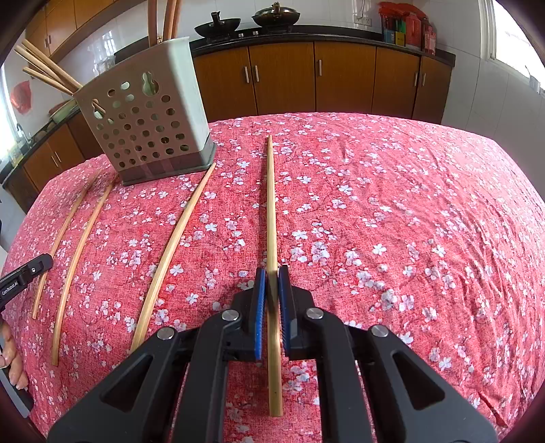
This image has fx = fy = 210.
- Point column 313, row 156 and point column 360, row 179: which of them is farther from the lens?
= point column 313, row 156
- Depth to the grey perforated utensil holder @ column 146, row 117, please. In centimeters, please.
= 15.6
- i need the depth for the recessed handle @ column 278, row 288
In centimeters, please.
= not in view
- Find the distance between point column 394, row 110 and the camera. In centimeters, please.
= 116.5
